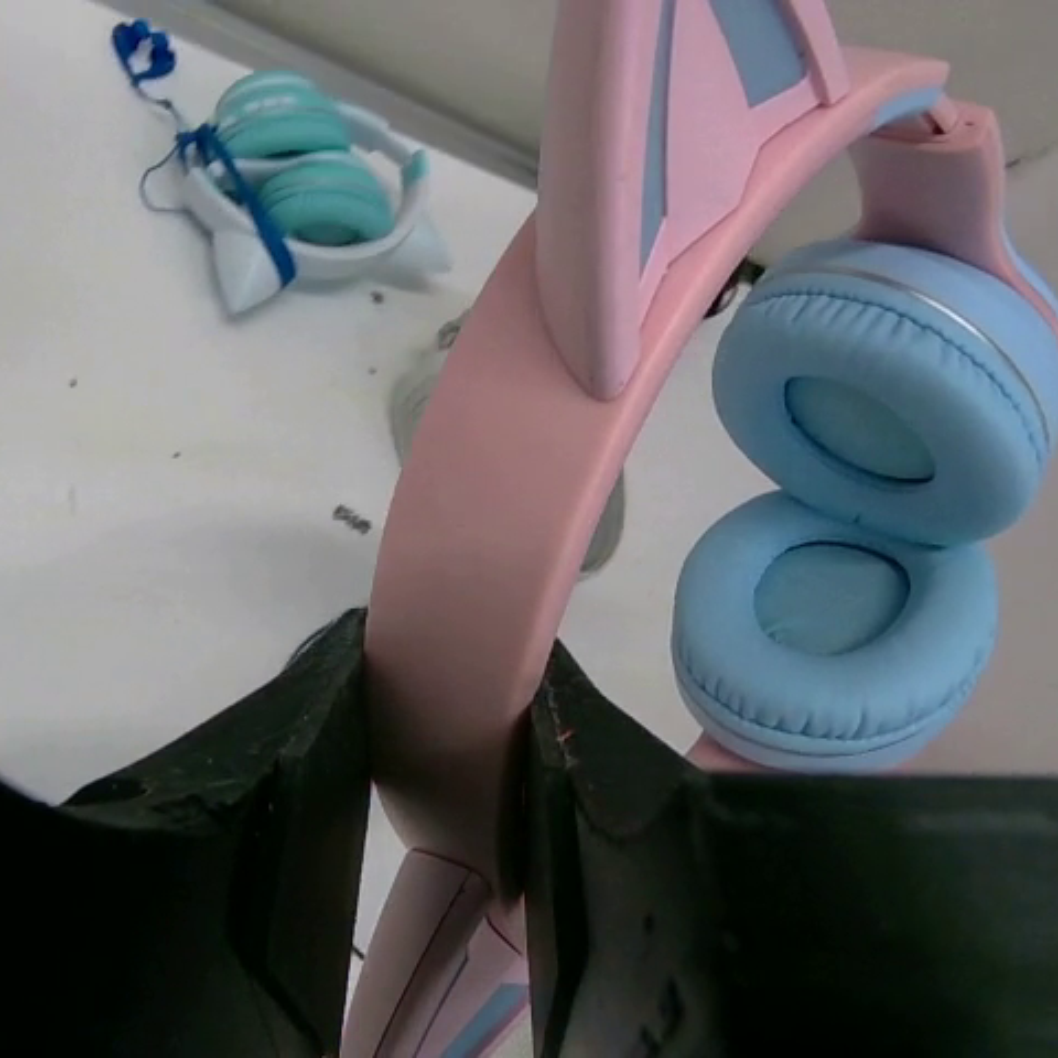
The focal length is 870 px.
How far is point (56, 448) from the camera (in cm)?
46.4
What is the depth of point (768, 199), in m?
0.110
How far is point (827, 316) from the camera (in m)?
0.185
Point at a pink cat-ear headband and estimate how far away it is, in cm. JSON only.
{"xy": [891, 364], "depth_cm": 18.1}
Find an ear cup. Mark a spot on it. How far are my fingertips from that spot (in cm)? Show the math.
Where the fingertips would meet: at (447, 634), depth ≈ 14.9 cm
Ear cup: at (832, 640), depth ≈ 22.4 cm
Ahead = object depth - fingertip depth = 22.4 - 14.9 = 7.5 cm
Right of the fingertips ≈ 9.7 cm
Down from the fingertips ≈ 1.0 cm
Total distance = √(ahead² + right² + down²) = √(7.5² + 9.7² + 1.0²) = 12.3 cm
